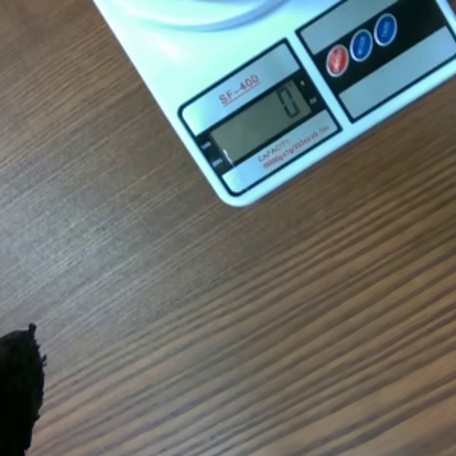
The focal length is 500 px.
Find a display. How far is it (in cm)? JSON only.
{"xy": [278, 110], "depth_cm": 25.5}
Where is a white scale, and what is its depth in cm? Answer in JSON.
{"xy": [283, 64], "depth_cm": 25.2}
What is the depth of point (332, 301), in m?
0.277
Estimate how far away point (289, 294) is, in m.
0.279
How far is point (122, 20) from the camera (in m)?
0.255
